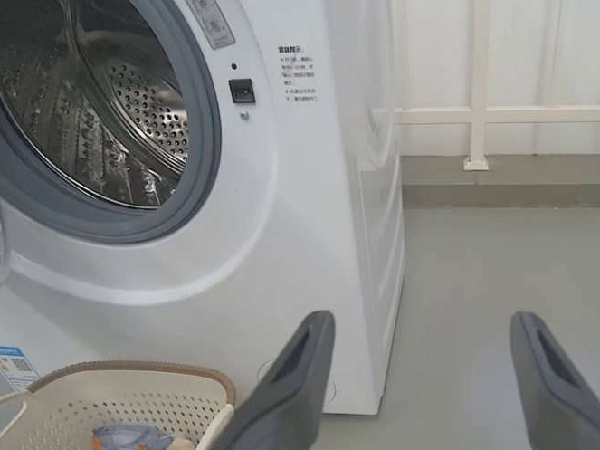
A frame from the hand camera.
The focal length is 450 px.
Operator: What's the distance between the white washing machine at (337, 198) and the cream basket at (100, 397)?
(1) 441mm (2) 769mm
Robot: (1)
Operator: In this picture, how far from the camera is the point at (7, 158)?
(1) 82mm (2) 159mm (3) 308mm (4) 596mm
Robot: (4)
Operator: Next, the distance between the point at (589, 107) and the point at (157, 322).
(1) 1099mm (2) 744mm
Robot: (1)
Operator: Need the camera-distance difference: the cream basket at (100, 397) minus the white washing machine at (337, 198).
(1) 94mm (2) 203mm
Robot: (2)
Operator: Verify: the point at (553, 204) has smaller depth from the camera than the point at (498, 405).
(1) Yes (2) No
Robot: (2)
